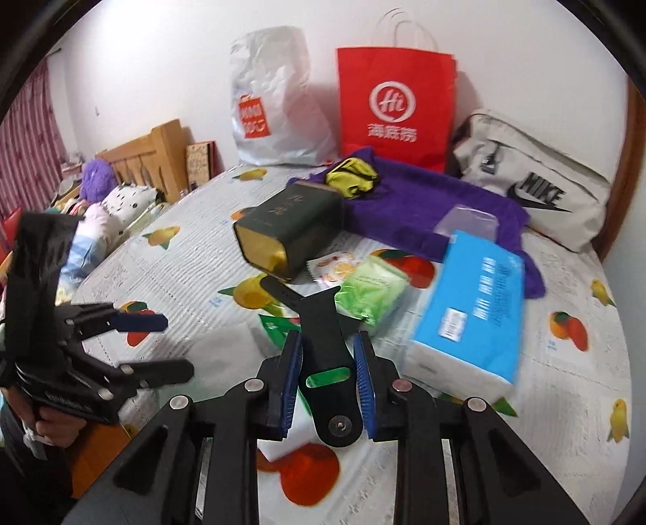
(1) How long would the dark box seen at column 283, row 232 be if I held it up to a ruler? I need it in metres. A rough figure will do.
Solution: 0.14 metres
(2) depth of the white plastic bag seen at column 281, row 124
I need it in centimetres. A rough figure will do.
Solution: 43 centimetres
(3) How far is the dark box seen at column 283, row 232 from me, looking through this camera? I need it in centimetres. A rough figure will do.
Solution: 24 centimetres
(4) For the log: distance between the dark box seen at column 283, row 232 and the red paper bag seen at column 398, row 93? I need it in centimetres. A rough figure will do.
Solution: 36 centimetres
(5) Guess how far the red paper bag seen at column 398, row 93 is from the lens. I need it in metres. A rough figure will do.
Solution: 0.36 metres
